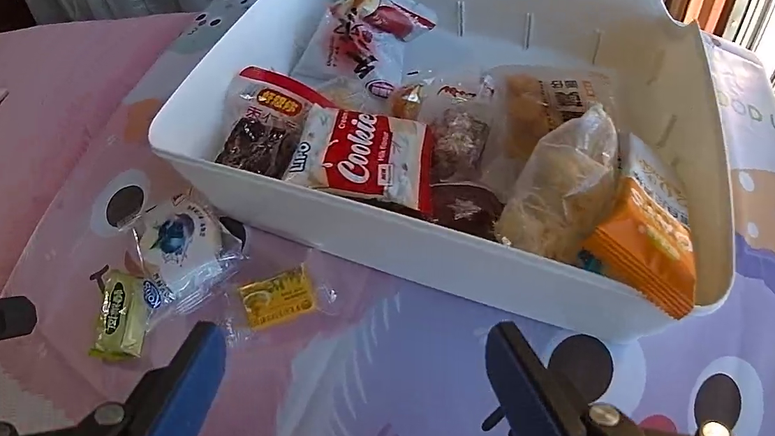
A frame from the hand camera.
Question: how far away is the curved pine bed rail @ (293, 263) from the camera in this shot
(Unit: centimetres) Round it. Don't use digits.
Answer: Not found.

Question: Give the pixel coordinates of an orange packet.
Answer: (644, 249)

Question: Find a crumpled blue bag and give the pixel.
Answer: Crumpled blue bag not found.

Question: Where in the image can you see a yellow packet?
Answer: (280, 294)

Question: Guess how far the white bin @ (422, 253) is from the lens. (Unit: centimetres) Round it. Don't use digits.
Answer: Nineteen centimetres.

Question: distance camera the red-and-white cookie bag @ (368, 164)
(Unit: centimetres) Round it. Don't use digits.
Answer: Twenty-three centimetres.

